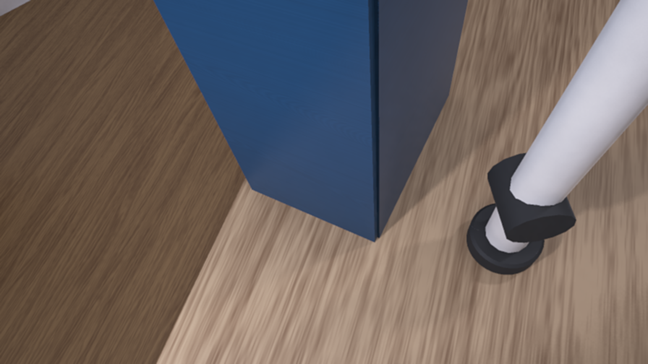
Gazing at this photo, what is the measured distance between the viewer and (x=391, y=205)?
0.638m

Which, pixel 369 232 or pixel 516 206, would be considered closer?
pixel 516 206

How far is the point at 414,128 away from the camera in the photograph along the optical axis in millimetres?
579

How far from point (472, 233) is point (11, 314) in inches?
70.10

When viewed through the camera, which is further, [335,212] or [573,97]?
[335,212]

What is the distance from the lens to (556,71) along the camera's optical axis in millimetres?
763

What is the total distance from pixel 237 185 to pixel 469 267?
4.402 feet

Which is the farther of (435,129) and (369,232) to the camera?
(435,129)

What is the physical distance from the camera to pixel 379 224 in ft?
1.987

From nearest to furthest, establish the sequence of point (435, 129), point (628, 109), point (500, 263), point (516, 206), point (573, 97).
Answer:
point (628, 109) → point (573, 97) → point (516, 206) → point (500, 263) → point (435, 129)

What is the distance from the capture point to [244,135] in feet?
1.812

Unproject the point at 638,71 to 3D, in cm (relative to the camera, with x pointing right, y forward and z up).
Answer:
(21.1, 29.6, 7.5)

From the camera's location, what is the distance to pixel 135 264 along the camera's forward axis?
1696 millimetres

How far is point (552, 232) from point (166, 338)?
4.625ft

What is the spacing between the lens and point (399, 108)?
1.515 ft

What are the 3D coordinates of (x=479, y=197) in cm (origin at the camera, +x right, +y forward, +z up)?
(23.4, 66.1, -2.3)

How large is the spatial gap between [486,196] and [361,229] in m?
0.198

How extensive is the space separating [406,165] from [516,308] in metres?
0.237

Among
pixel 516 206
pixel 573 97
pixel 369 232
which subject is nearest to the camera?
pixel 573 97

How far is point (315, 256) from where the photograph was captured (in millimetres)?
643

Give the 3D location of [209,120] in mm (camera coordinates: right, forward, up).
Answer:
(-524, 2015, 279)

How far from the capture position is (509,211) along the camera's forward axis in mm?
483

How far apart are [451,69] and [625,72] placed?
1.307ft
